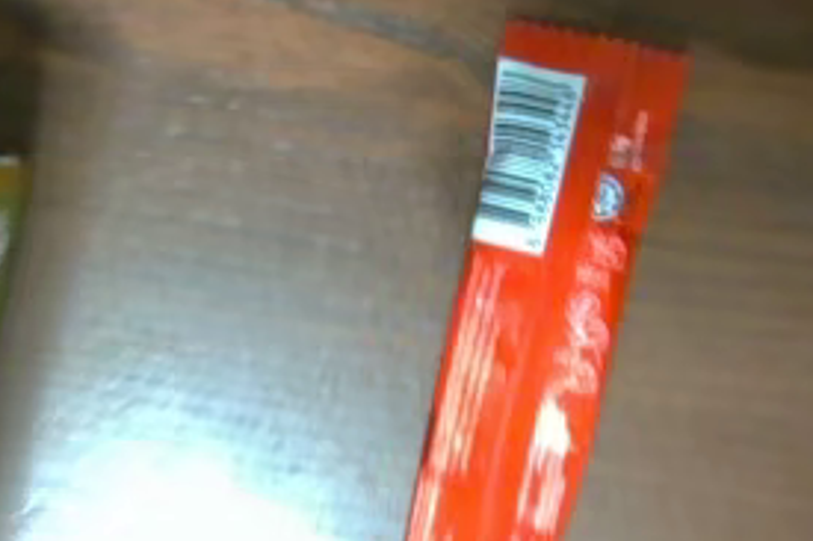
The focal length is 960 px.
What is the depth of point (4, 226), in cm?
18.2
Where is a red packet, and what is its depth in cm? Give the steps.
Position in the image: (589, 90)
Edge pixels: (437, 409), (590, 443)
Apparent span = sqrt((590 - 437)^2 + (443 - 409)^2) = 157 px
Real span ≈ 2.9 cm
Distance from the camera = focal length * real span / apparent span = 960 * 2.9 / 157 = 17.7 cm
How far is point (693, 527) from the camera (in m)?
0.19
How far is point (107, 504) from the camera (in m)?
0.20
